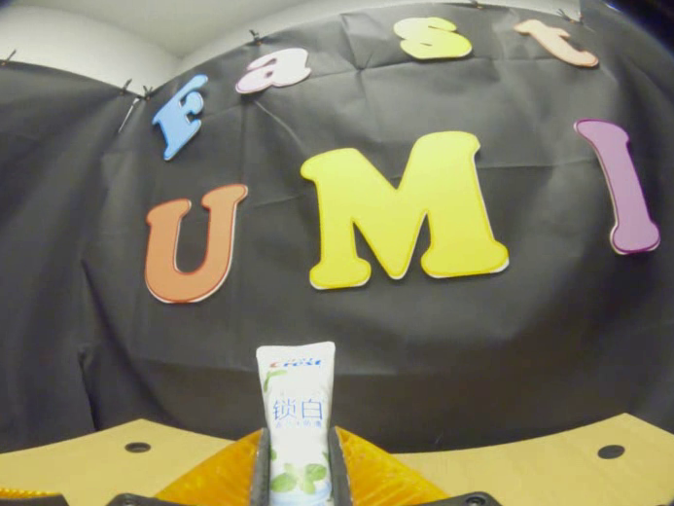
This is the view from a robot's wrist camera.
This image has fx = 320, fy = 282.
the toothpaste at pixel 296,455 range from camera - 9.1 cm
Distance (the toothpaste at pixel 296,455, pixel 205,144) - 94.5 cm
pixel 266,158 z distance from camera - 73.7 cm
pixel 211,329 z distance from camera - 61.7 cm
range to pixel 168,170 - 85.2 cm
lens-to-pixel 230,283 distance - 65.1 cm
Euclidean pixel 211,329–pixel 168,170 - 60.0 cm
pixel 133,481 observed depth - 27.6 cm
